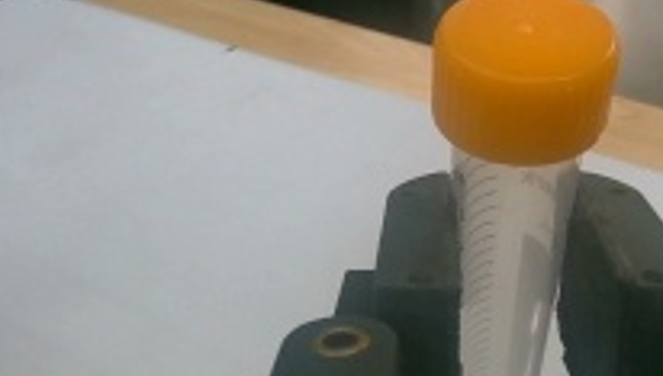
which nearer the point at 329,265 vs the orange cap @ 519,75 = orange cap @ 519,75
which farther the point at 535,245 vs the point at 619,4 = point at 619,4
direct distance the orange cap @ 519,75–the point at 362,43 (millimeters) = 493
the point at 452,75 depth estimate (millimeters) = 70
Euclidean the point at 329,265–the point at 535,245 (millimeters) = 255
Euclidean distance the point at 619,4 to the point at 452,75 (millimeters) = 2248
camera-nearest of the point at 362,43 and the point at 217,364 = point at 217,364
